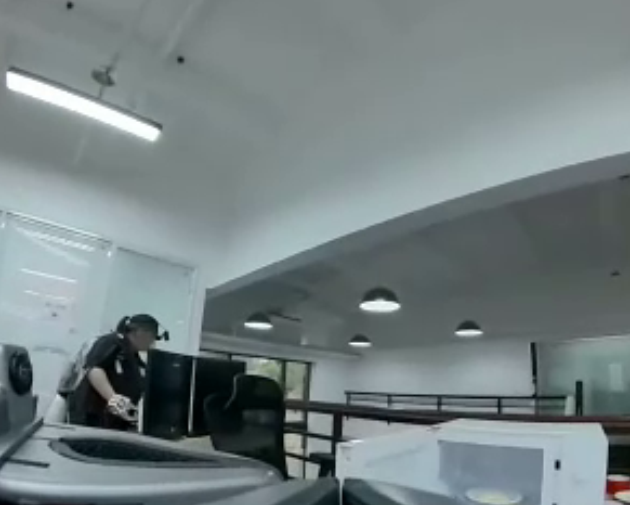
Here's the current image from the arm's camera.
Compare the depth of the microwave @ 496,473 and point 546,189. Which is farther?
point 546,189
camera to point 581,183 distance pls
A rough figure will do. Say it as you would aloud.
one hundred forty-one centimetres
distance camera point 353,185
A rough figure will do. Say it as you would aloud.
two hundred fifty centimetres
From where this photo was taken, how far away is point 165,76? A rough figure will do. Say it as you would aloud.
two hundred ninety-six centimetres
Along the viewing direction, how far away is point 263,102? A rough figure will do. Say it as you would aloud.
three hundred twenty-eight centimetres
